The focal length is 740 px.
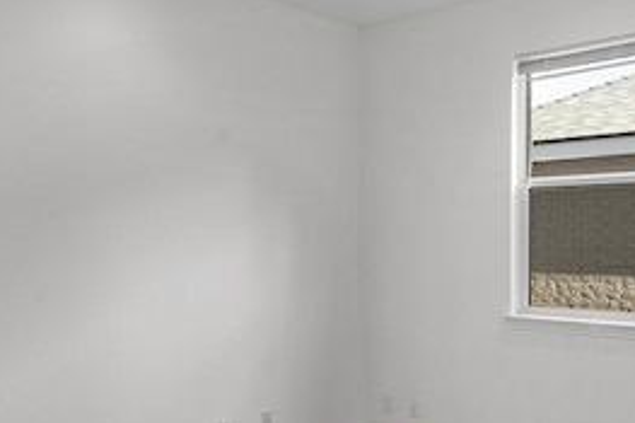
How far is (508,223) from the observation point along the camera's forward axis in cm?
431

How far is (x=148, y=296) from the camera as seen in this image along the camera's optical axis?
3846mm

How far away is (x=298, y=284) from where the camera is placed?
4.67 metres

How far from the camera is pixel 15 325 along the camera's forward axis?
331 centimetres

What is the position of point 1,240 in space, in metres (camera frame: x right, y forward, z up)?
(-1.40, 3.28, -0.13)

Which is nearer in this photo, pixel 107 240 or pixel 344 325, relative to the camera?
pixel 107 240

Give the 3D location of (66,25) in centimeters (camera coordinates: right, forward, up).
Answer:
(-119, 355, 87)

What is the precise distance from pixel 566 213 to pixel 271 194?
1722 mm

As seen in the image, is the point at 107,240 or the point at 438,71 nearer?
the point at 107,240

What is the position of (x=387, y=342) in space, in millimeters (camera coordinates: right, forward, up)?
(462, 4894, -867)

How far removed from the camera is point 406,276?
4792mm

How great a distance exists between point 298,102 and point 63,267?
187 cm

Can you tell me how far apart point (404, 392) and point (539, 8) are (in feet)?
8.12

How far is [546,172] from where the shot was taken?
431cm

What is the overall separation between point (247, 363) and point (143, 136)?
1.45m

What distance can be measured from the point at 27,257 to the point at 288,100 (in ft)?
6.33

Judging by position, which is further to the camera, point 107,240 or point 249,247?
point 249,247

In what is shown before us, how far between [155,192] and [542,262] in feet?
7.30

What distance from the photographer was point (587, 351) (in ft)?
13.0

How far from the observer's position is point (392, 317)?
16.0ft

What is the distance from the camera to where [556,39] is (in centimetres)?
415
